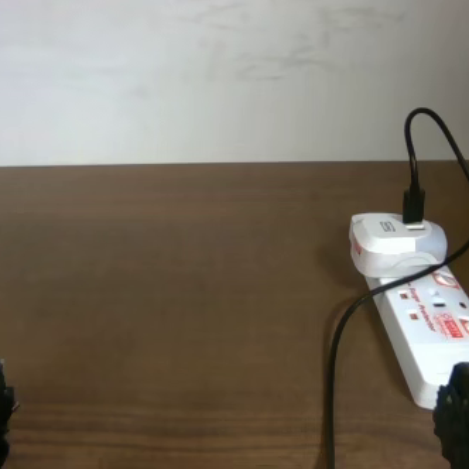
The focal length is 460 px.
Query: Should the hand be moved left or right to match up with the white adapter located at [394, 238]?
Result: right
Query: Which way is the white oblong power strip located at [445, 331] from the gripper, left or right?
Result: right
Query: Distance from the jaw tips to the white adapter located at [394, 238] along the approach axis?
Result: 24.2 cm
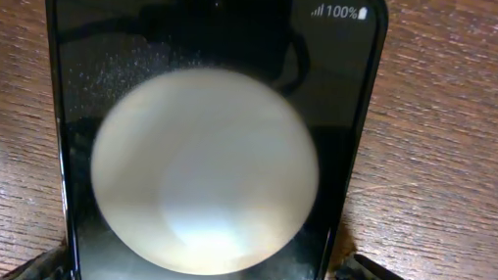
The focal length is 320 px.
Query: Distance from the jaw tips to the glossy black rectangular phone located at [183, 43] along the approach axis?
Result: 0.6 cm
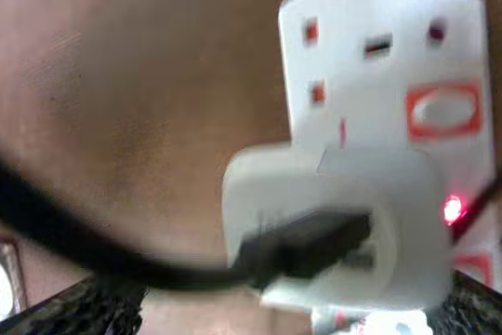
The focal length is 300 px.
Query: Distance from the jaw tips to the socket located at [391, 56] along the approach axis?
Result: 3.2 cm
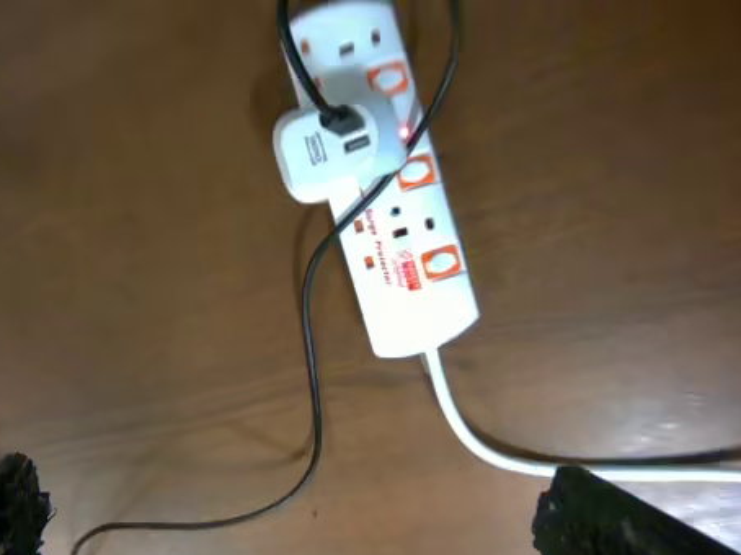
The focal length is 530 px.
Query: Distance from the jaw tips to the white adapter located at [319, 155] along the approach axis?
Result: 21.6 cm
